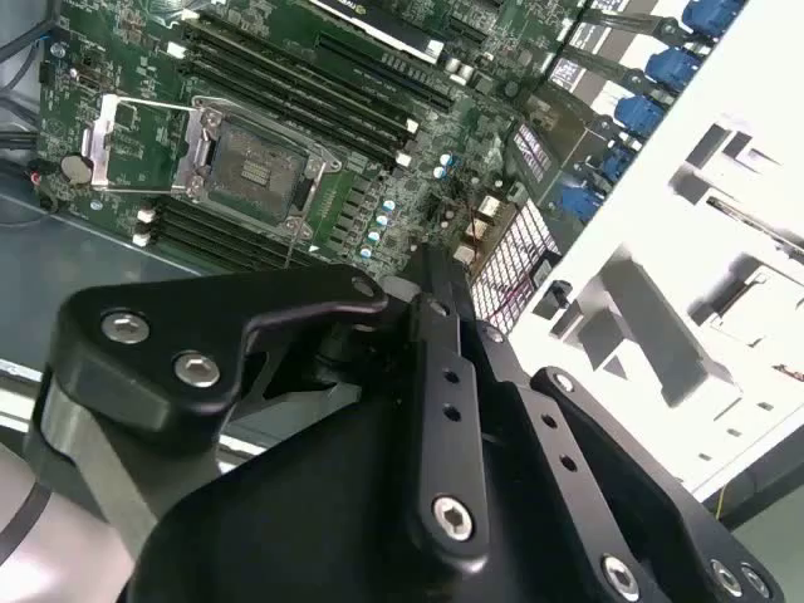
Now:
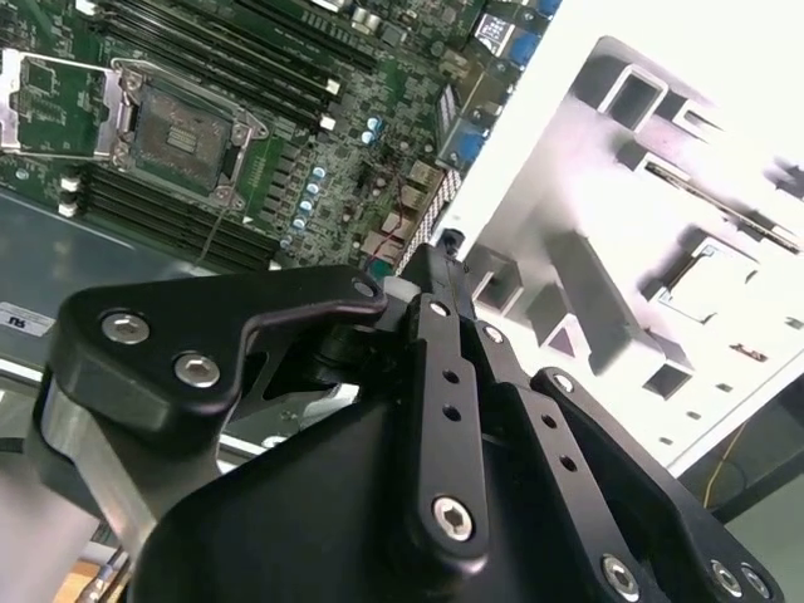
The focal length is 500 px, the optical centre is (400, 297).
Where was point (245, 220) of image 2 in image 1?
[311, 249]
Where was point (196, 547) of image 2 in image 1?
on the gripper
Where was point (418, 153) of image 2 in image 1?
[487, 187]
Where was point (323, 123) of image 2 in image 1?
[399, 160]
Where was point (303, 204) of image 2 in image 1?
[371, 234]
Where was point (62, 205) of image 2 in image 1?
[136, 235]
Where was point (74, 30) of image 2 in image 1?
[160, 71]
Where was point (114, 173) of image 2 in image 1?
[188, 205]
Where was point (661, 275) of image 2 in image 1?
[711, 301]
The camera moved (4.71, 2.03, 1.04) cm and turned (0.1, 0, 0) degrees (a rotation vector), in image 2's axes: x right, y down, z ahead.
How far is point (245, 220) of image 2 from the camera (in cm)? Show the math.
Same point in image 1: (311, 249)
Lens distortion: small
Without the rotation = (311, 249) rotated by (-0.1, 0, 0) degrees = (311, 250)
Shift in x = 311 - 245 = 66 px
Pixels from centre = 311 - 400 = -89 px
Depth = (focal length · move right - pixels from centre · move ahead) / shift = (500 · 4.71 - (-89) · 1.04) / 66 = (2355 - (-92.56)) / 66 = 2447.56 / 66 = 37.1 cm
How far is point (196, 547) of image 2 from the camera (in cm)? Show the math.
Same point in image 1: it moves with the camera, so can't triangulate
Depth ≈ 5.4 cm
